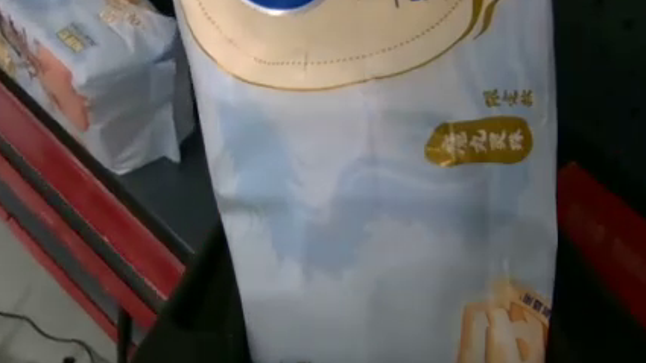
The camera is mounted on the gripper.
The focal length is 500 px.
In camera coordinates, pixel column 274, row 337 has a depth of 8.0 cm.
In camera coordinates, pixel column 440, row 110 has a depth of 7.1 cm.
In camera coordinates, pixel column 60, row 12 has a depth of 29.3 cm.
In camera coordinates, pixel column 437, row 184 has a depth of 7.2 cm.
